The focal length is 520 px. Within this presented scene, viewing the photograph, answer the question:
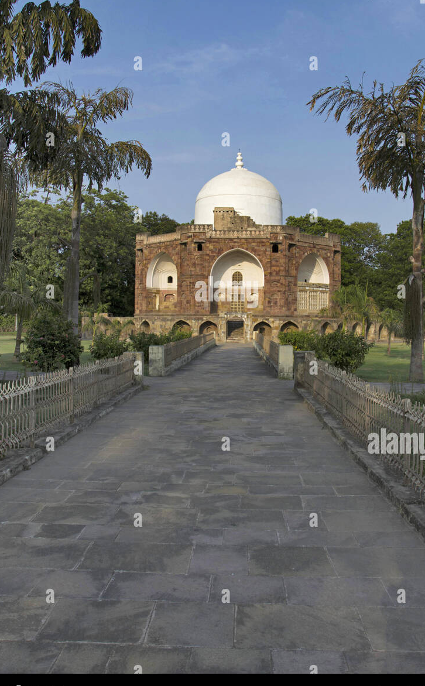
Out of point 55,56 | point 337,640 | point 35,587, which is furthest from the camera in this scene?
point 55,56

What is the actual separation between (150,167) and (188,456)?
11621mm

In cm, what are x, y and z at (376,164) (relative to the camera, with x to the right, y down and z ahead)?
(455, -496, 1417)

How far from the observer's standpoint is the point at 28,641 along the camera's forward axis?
2.85 metres

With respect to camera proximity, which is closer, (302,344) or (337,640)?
(337,640)

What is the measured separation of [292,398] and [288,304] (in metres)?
33.3

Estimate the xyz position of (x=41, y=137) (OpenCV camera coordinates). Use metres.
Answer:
(-3.81, -4.59, 11.56)

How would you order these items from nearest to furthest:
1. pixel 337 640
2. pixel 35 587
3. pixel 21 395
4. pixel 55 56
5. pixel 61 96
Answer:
pixel 337 640 < pixel 35 587 < pixel 21 395 < pixel 55 56 < pixel 61 96

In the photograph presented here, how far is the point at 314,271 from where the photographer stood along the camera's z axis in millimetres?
50323

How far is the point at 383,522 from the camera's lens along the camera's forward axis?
15.0 feet

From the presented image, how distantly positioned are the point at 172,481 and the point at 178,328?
1318 inches

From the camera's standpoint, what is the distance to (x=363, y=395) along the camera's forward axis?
697 cm

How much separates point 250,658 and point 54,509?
8.98ft

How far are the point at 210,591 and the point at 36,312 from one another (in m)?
12.1

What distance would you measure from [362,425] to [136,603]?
181 inches

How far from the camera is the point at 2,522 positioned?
457 centimetres

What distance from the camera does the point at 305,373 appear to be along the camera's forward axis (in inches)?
501

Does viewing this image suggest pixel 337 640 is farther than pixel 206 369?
No

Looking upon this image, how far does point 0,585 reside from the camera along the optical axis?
11.3 ft

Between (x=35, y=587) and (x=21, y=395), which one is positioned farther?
(x=21, y=395)

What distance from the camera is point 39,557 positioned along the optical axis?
3858 millimetres

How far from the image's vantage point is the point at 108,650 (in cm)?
276

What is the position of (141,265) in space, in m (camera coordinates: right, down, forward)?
(-6.47, -7.16, 47.89)
